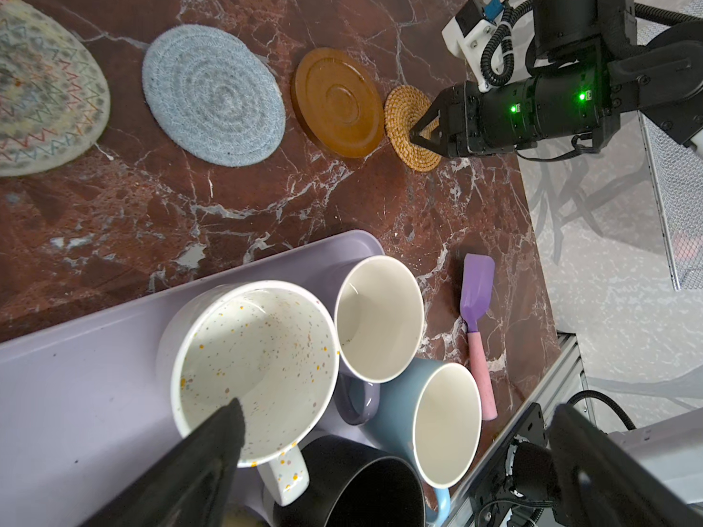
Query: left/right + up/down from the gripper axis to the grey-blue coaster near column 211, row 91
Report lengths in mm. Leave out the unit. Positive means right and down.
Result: -145, -72
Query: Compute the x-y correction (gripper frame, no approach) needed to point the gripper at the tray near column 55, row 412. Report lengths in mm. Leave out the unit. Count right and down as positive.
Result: -194, 78
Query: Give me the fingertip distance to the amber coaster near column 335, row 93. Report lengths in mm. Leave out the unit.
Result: 321
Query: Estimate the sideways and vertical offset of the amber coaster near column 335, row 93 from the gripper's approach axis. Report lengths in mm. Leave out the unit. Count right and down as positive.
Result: -59, -65
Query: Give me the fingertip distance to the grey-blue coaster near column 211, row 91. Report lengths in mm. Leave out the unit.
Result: 275
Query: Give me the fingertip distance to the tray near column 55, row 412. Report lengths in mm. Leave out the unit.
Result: 219
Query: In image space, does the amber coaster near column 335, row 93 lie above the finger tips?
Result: yes
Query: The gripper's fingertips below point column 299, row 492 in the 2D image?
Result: no
